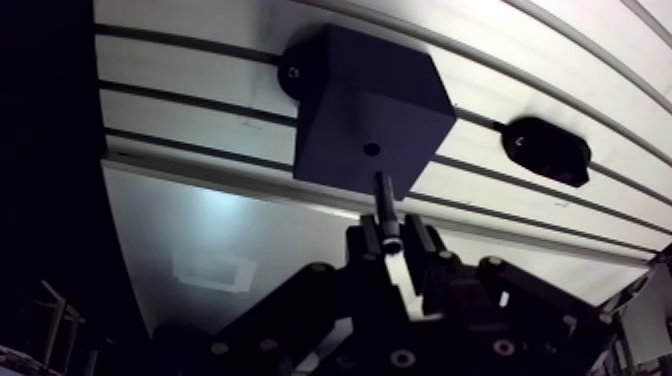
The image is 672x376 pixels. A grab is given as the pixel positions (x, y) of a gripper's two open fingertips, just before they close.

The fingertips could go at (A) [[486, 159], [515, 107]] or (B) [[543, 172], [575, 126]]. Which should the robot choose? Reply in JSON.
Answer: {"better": "B", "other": "slips"}

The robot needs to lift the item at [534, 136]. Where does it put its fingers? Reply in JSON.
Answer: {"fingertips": [[539, 177], [577, 119]]}

